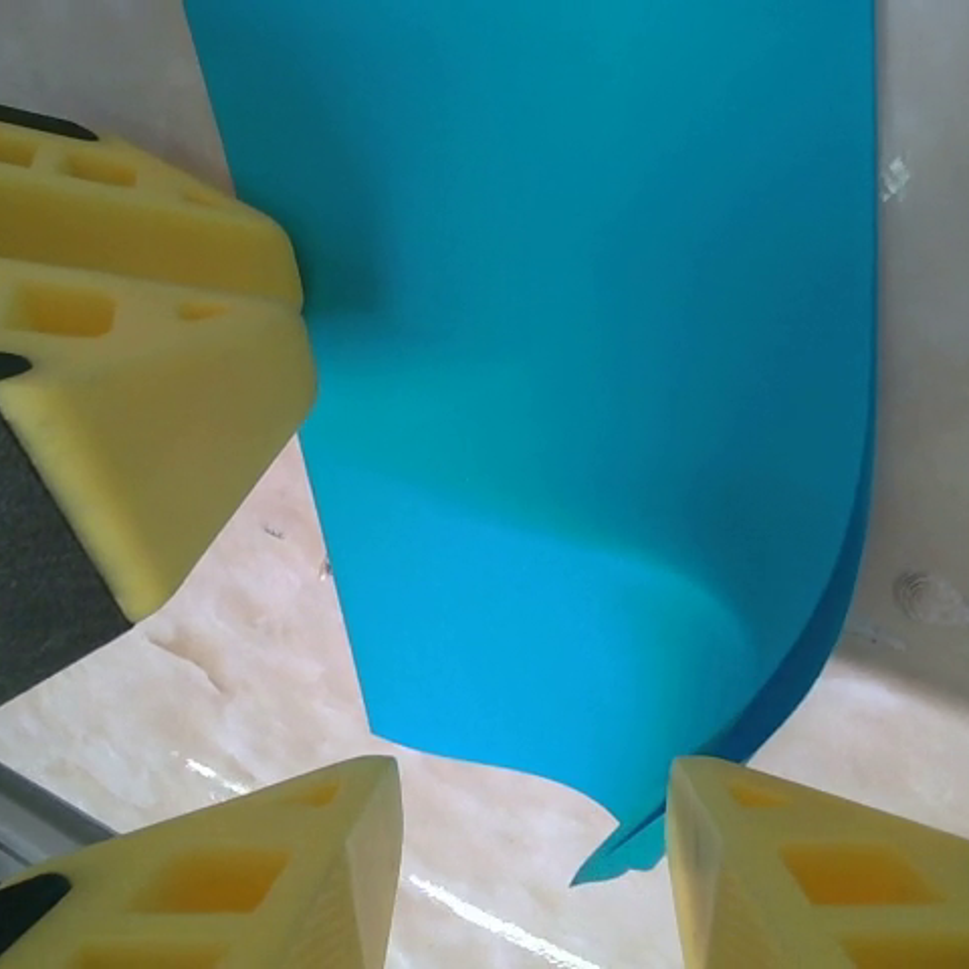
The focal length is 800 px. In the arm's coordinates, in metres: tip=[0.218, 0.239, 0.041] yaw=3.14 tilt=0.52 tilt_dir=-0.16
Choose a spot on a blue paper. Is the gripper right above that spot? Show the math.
Blue paper: at (582, 221)
Going straight down, the gripper lands at: (640, 658)
Offset right in the picture ≈ -0.010 m
Offset up in the picture ≈ 0.062 m
Picture right, in the arm's axes = (cos(yaw), sin(yaw)) = (cos(3.14), sin(3.14)) = (-1.000, 0.002)
Picture up, in the arm's axes = (-sin(yaw), cos(yaw)) = (-0.002, -1.000)
Move = offset right * picture right + offset up * picture up = -0.010 * (-1.000, 0.002) + 0.062 * (-0.002, -1.000) = (0.010, -0.062) m
New position = tip + move = (0.218, 0.239) + (0.010, -0.062) = (0.228, 0.177) m
Distance to move = sqrt(0.010^2 + (-0.062)^2) = 0.063 m
Lined up (within 0.02 m)? 0.063 >= 0.02, so no
